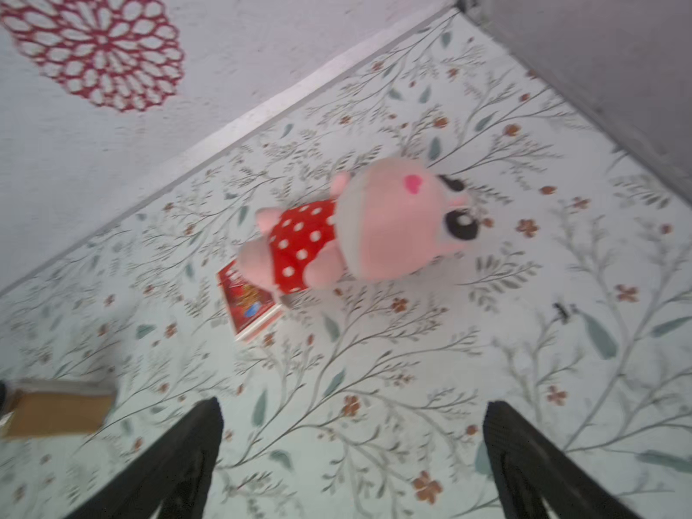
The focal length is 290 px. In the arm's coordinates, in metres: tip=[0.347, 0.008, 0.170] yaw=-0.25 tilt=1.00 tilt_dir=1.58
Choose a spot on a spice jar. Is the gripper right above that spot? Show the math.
Spice jar: pixel (26, 408)
Going straight down, the gripper lands at: (427, 415)
Gap right in the picture ≈ -0.348 m
Gap up in the picture ≈ 0.010 m
Picture right, in the arm's axes = (cos(yaw), sin(yaw)) = (cos(-0.25), sin(-0.25)) = (0.969, -0.247)
Picture up, in the arm's axes = (-sin(yaw), cos(yaw)) = (0.247, 0.969)
Move = gap right * picture right + gap up * picture up = -0.348 * (0.969, -0.247) + 0.010 * (0.247, 0.969) = (-0.335, 0.096) m
Goal = tip + move = (0.347, 0.008) + (-0.335, 0.096) = (0.012, 0.104) m
Length of the move = sqrt((-0.335)^2 + 0.096^2) = 0.348 m
Lined up (within 0.02 m)? 0.348 >= 0.02, so no
